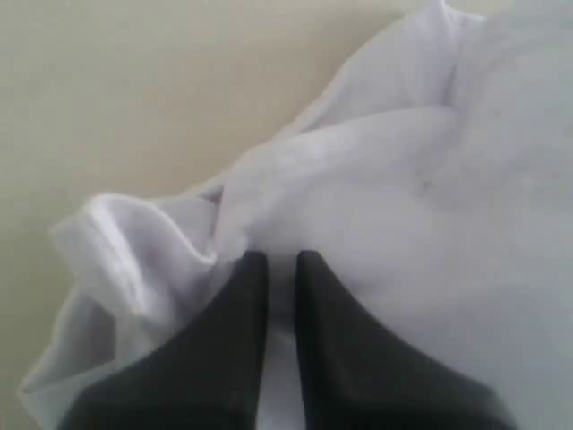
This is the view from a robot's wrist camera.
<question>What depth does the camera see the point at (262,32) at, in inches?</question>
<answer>5.7 inches</answer>
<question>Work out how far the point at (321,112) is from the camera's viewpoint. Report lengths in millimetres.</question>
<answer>144 millimetres</answer>
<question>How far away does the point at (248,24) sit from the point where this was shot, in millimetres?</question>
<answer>144 millimetres</answer>
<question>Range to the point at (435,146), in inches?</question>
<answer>6.0 inches</answer>
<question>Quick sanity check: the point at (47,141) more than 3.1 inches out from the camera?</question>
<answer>Yes</answer>
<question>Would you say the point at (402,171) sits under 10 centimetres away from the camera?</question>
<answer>No</answer>
